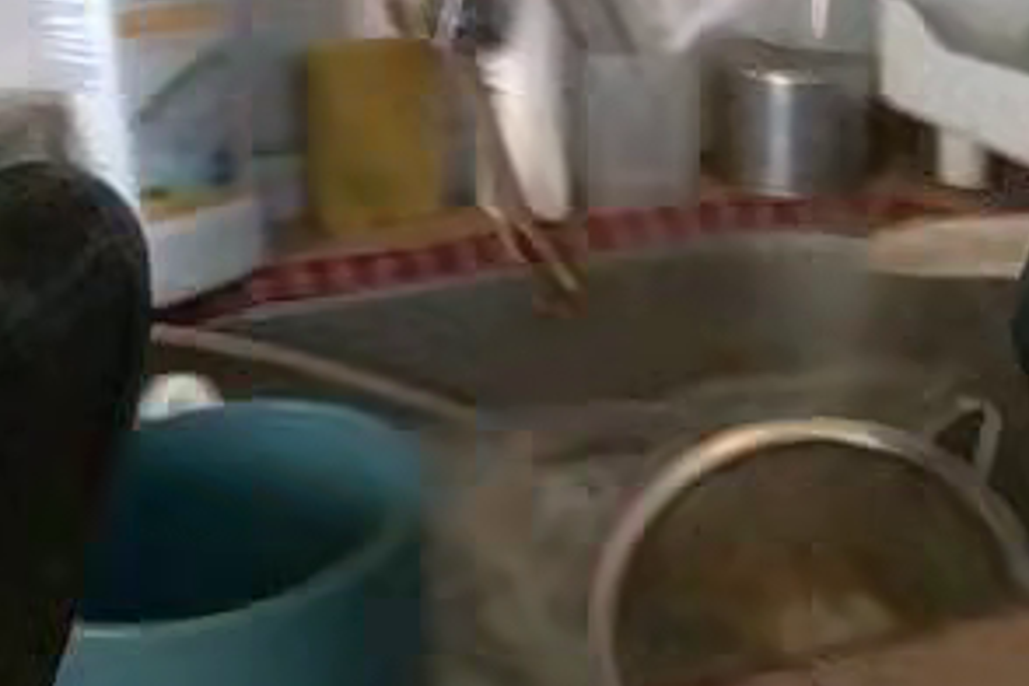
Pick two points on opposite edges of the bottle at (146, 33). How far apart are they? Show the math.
True size ≈ 8.3 cm
Edges: (38, 41), (241, 26)
Apparent size = √((241 - 38)² + (41 - 26)²) = 204 px
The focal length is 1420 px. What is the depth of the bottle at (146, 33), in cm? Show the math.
Distance = focal length × true size / apparent size = 1420 × 8.3 / 204 = 57.8 cm
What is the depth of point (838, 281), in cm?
65.5
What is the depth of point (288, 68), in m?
0.683
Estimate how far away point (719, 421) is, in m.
0.617
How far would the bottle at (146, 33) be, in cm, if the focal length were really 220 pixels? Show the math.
Distance = focal length × true size / apparent size = 220 × 8.3 / 204 = 9.0 cm
